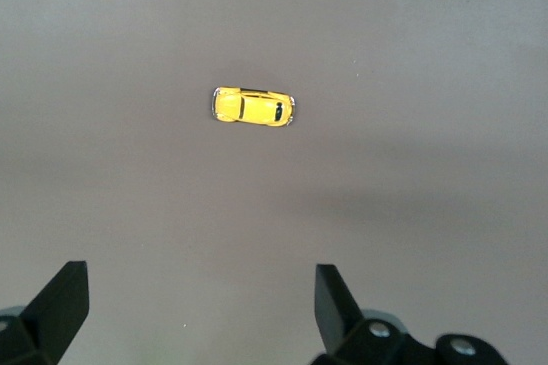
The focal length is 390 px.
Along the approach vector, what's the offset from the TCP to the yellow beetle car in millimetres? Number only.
365
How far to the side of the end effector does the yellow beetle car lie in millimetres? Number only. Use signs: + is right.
21
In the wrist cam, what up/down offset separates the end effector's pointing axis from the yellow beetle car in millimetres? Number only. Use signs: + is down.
-54
